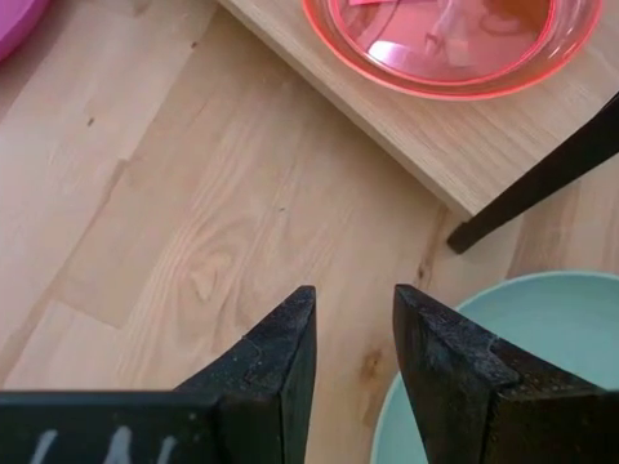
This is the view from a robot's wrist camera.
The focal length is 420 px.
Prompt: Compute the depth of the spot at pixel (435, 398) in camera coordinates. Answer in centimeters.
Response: 7.6

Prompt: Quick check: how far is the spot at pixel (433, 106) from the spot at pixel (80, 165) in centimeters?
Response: 21.0

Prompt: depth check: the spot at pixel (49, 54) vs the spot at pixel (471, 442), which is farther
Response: spot at pixel (49, 54)

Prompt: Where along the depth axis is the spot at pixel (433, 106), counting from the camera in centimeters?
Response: 21.2

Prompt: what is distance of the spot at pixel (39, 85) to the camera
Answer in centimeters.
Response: 27.4

